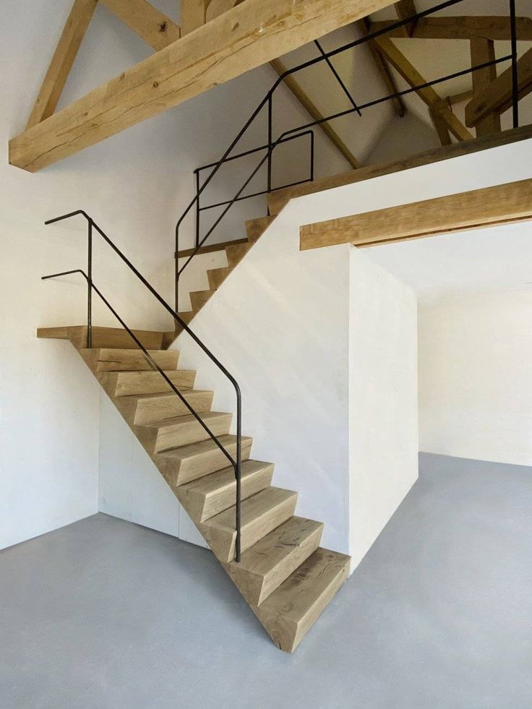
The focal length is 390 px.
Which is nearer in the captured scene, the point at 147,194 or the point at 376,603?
the point at 376,603

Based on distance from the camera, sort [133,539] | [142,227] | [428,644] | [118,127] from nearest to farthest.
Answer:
1. [428,644]
2. [118,127]
3. [133,539]
4. [142,227]

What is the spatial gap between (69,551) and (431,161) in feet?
11.7

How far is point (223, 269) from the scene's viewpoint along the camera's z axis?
126 inches

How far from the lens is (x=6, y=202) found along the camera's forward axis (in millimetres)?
2822

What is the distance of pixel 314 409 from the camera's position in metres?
2.67

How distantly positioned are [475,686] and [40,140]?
12.8 ft

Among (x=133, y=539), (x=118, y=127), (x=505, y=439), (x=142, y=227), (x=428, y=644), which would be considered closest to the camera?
(x=428, y=644)

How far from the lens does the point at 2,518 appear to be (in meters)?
2.85

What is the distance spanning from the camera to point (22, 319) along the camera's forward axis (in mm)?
2949

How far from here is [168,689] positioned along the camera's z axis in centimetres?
165

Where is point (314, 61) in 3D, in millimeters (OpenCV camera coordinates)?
(331, -2018, 2650)

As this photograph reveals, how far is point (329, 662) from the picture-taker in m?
1.81

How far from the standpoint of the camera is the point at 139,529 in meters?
3.21

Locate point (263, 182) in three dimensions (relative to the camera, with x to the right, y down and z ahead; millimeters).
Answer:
(-38, -2560, 5734)

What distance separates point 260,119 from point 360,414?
475 cm

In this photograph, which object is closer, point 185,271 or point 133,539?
point 133,539

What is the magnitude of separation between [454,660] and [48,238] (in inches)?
148

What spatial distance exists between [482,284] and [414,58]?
4.03 m

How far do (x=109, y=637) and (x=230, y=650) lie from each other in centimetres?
62

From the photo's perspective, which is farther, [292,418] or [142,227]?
[142,227]

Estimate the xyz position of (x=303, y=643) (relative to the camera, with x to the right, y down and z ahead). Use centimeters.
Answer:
(19, 144, 192)

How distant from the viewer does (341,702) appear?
1597mm
